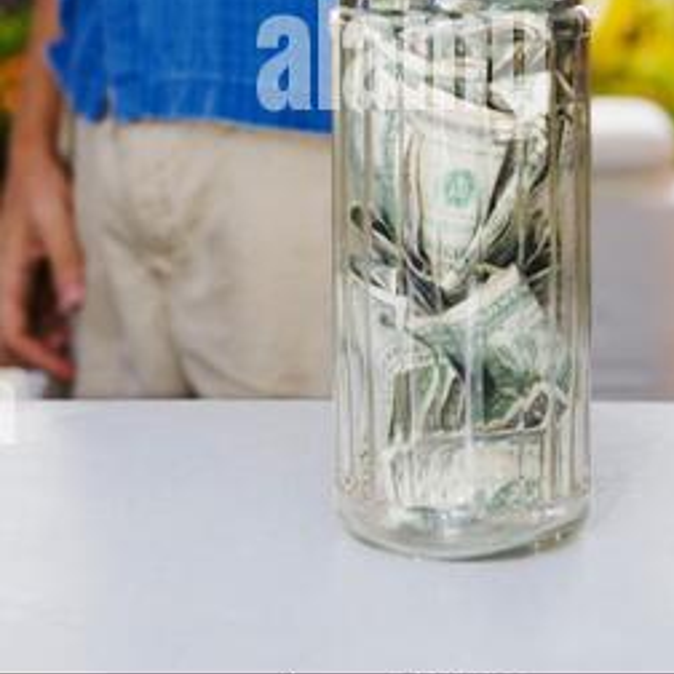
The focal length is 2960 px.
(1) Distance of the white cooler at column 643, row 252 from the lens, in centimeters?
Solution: Approximately 291.1 centimeters.
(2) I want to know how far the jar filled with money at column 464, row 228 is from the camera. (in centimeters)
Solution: Approximately 115.6 centimeters.
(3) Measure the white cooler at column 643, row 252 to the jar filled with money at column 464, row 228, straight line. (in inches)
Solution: Approximately 69.7 inches.
